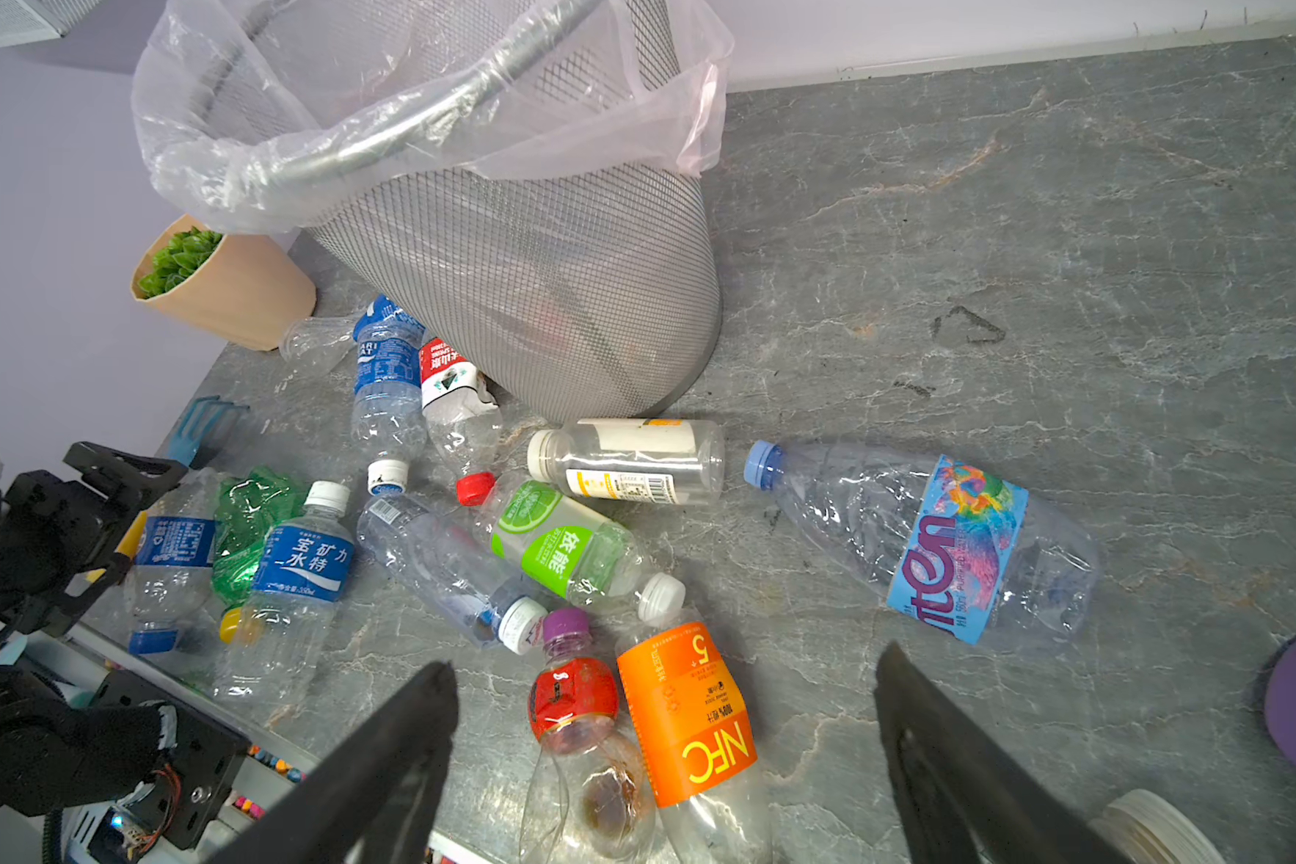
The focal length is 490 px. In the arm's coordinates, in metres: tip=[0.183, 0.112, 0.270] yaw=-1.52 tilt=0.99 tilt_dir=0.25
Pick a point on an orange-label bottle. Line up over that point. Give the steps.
Orange-label bottle: at (680, 688)
Spot straight below the gripper: (777, 693)
Error right in the picture ≈ -0.050 m
Error up in the picture ≈ 0.003 m
Picture right, in the arm's axes = (cos(yaw), sin(yaw)) = (cos(-1.52), sin(-1.52)) = (0.051, -0.999)
Picture up, in the arm's axes = (-sin(yaw), cos(yaw)) = (0.999, 0.051)
Move = error right × picture right + error up × picture up = -0.050 × (0.051, -0.999) + 0.003 × (0.999, 0.051) = (0.000, 0.050) m
New position = tip + move = (0.183, 0.112) + (0.000, 0.050) = (0.183, 0.162) m
Length of the move = √(0.000² + 0.050²) = 0.050 m
Lined up before moving (within 0.02 m)? 0.050 ≥ 0.02, so no
